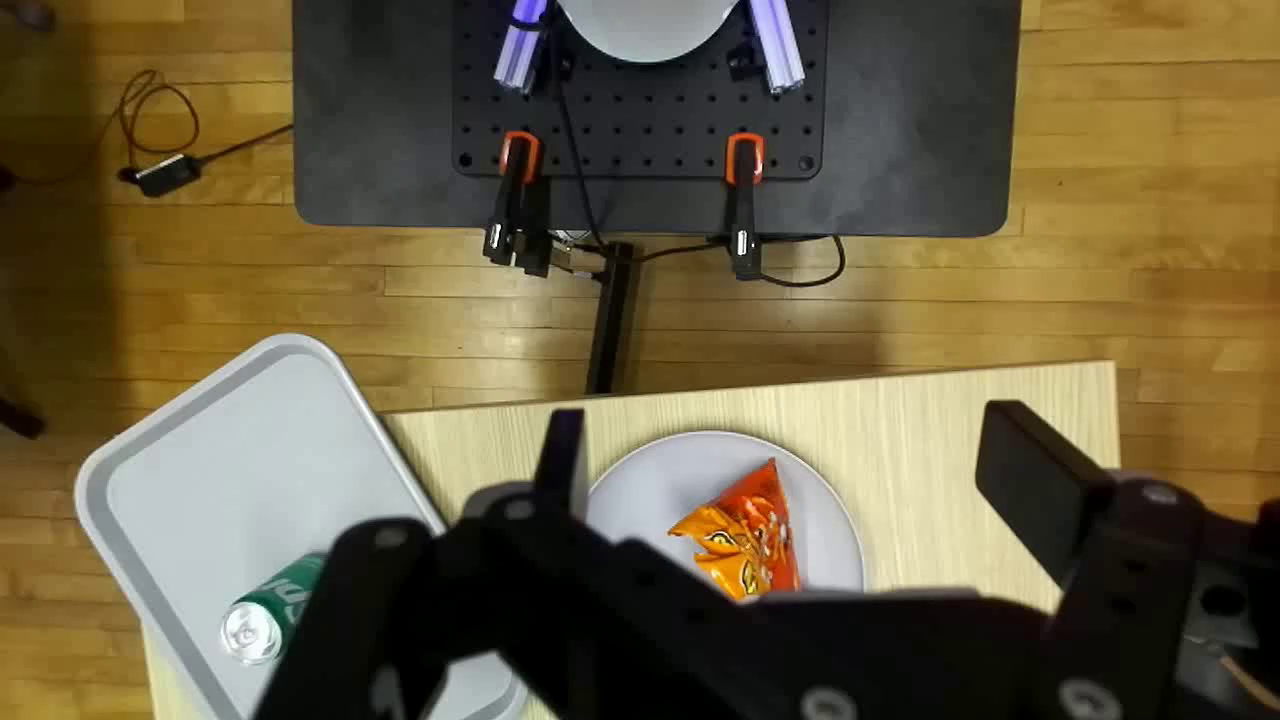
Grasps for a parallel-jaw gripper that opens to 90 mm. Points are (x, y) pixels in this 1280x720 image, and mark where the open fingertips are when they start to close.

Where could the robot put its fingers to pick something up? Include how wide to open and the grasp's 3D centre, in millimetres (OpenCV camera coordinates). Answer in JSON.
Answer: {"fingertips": [[492, 196], [538, 201]], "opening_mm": 39, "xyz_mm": [-110, -128, 613]}

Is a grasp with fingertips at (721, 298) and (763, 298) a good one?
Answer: No

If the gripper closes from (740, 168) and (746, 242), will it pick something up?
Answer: No

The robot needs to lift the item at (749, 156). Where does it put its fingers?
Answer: [[722, 206], [765, 206]]

